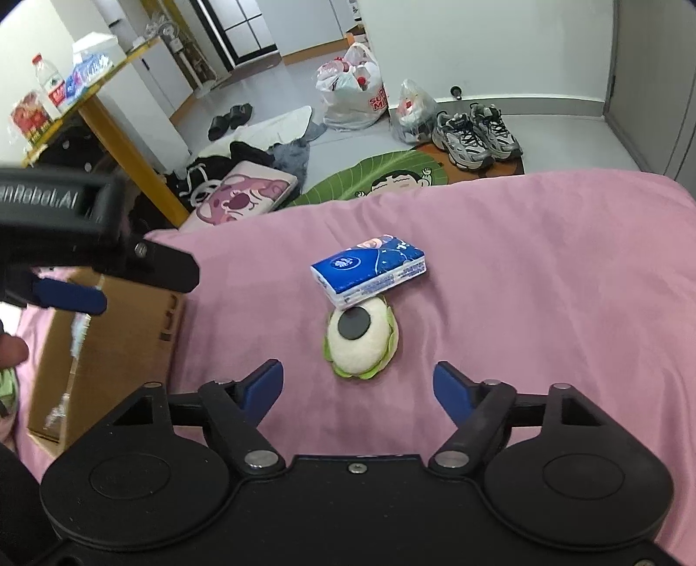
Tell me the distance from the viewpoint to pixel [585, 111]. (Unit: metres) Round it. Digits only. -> 0.87
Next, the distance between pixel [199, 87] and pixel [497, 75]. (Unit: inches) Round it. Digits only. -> 93
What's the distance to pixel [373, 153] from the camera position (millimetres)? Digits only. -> 1047
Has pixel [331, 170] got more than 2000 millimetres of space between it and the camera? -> No.
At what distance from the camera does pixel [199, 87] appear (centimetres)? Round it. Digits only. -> 209
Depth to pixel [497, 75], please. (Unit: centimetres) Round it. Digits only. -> 87
